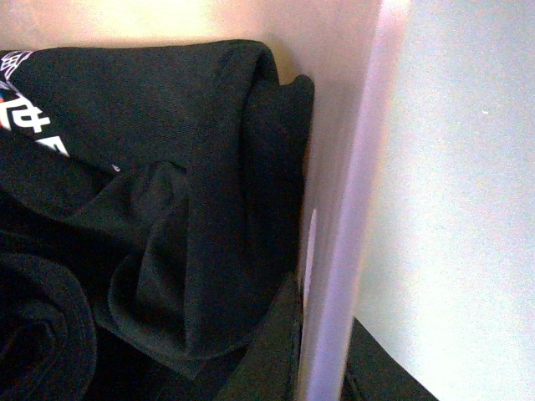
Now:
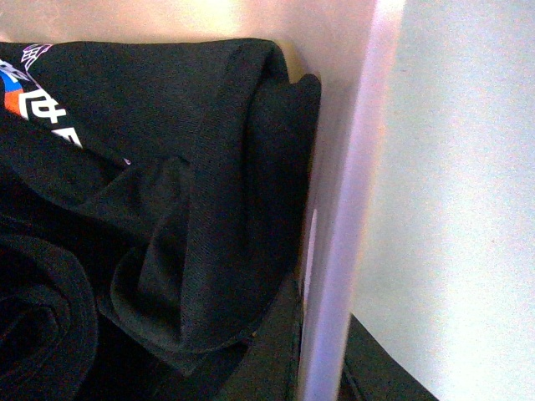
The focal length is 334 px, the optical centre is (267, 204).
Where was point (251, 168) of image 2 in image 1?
moved
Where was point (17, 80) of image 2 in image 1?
out of view
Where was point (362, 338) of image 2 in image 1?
on the gripper
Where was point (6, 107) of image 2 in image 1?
out of view
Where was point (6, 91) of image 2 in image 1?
out of view
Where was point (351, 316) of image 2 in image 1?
on the gripper
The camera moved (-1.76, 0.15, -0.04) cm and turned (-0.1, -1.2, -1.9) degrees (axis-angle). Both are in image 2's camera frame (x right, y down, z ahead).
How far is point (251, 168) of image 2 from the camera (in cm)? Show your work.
Match in image 1: it moved, so can't triangulate
Depth by eye ≈ 12.2 cm
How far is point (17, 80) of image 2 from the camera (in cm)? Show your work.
Match in image 1: out of view, so can't triangulate
Depth by eye ≈ 20.0 cm
